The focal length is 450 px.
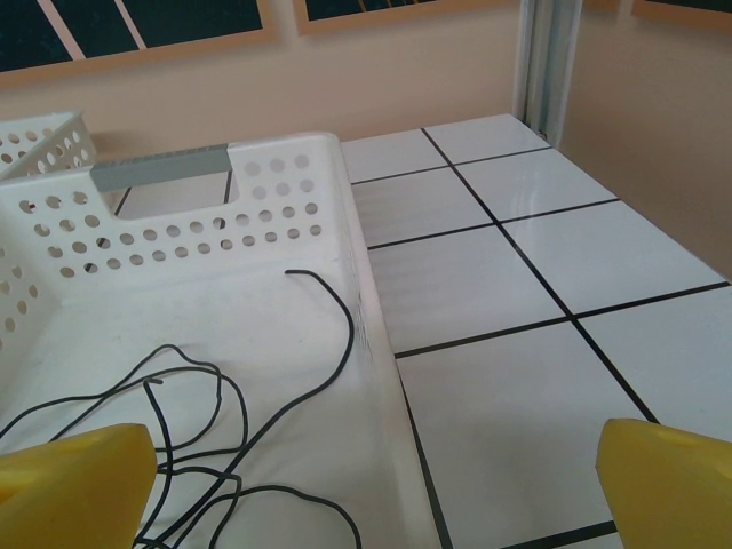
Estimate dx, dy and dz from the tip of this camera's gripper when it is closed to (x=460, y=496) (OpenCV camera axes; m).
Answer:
(0.035, 0.050, 0.081)

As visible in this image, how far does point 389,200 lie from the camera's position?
362 millimetres

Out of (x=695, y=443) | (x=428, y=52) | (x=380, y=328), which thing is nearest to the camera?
(x=695, y=443)

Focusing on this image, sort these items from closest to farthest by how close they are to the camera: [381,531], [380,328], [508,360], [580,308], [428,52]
[380,328] < [381,531] < [508,360] < [580,308] < [428,52]

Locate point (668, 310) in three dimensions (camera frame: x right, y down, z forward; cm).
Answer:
(16.1, 1.7, 23.7)

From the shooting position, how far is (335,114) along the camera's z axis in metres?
0.469

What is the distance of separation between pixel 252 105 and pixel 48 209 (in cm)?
23.9

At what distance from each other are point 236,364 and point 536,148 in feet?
1.063

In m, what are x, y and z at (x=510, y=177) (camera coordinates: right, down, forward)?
(0.119, -0.083, 0.370)

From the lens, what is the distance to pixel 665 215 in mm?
358

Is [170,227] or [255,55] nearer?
[170,227]

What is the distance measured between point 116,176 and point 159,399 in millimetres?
130

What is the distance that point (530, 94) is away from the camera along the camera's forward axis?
1.572 ft

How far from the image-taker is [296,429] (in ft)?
0.662

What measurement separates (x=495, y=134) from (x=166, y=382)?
36.8 cm

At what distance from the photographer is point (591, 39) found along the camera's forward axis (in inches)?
15.98

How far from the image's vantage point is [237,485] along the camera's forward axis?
0.183m

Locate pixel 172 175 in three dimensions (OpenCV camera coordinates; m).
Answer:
(-0.113, -0.060, 0.262)

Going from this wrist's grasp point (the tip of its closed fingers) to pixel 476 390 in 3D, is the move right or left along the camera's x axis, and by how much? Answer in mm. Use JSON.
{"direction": "right", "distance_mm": 50}

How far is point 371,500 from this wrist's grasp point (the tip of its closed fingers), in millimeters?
94

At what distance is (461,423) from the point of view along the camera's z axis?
0.654 ft

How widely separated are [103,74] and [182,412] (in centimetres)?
34.9

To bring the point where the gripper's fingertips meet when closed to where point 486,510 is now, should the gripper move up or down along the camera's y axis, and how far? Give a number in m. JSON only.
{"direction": "down", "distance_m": 0.053}

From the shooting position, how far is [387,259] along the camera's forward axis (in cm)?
30.1

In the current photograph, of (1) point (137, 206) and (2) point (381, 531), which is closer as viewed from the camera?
(2) point (381, 531)

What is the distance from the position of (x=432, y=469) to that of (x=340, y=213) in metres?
0.144

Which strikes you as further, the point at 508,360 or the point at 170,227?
the point at 170,227
